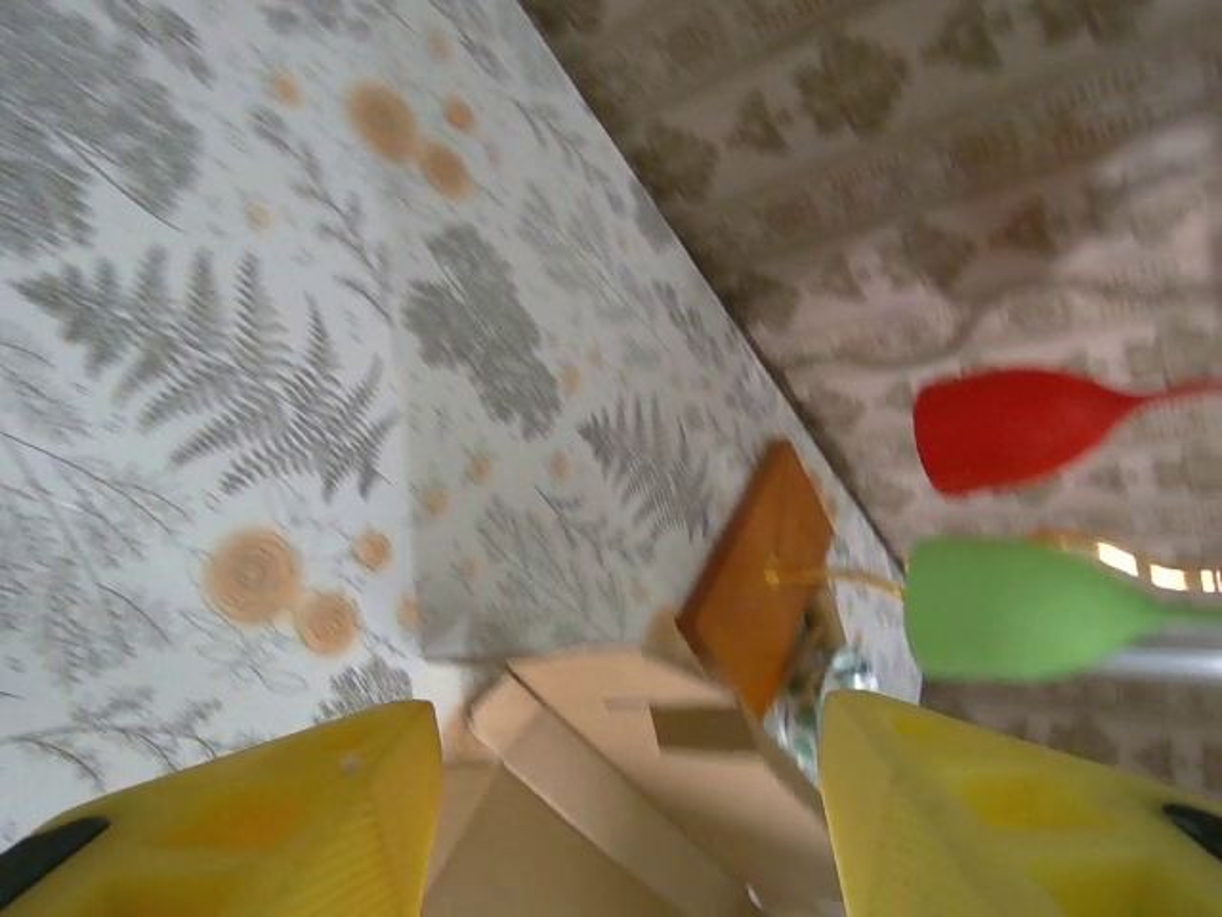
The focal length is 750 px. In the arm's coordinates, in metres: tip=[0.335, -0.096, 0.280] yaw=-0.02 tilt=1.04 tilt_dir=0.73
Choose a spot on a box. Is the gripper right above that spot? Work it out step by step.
Box: at (611, 755)
Spot straight below the gripper: (45, 648)
Error right in the image ≈ 0.267 m
Error up in the image ≈ -0.075 m
Image right, in the arm's axes = (cos(yaw), sin(yaw)) = (cos(-0.02), sin(-0.02)) = (1.000, -0.020)
Image up, in the arm's axes = (-sin(yaw), cos(yaw)) = (0.020, 1.000)
Move = error right × image right + error up × image up = 0.267 × (1.000, -0.020) + (-0.075) × (0.020, 1.000) = (0.266, -0.080) m
Goal = tip + move = (0.335, -0.096) + (0.266, -0.080) = (0.601, -0.176) m
Length of the move = √(0.266² + (-0.080)²) = 0.278 m
Lined up (within 0.02 m)? 0.278 ≥ 0.02, so no
